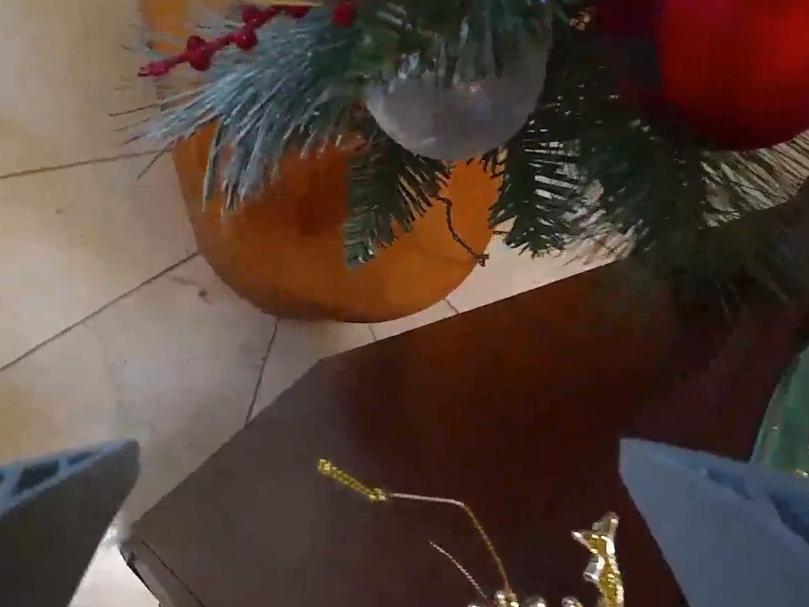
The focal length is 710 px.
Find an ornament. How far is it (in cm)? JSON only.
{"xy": [468, 116], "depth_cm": 29.0}
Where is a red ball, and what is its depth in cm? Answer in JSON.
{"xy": [721, 46], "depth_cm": 17.6}
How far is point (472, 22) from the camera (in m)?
0.20
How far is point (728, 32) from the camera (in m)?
0.17
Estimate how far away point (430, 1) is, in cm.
19.8
